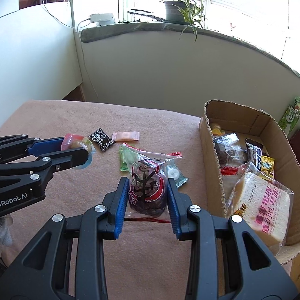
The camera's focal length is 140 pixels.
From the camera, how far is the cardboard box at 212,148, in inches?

Estimated at 6.3 inches.

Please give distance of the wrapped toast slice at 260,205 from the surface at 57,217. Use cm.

Best guess: 19.6 centimeters.

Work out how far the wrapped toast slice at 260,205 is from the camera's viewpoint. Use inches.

Close to 4.8 inches.

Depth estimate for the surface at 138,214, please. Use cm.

10.0 centimeters.

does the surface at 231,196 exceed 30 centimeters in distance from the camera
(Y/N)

N

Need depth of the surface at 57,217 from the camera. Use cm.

Estimated at 6.2 centimeters.

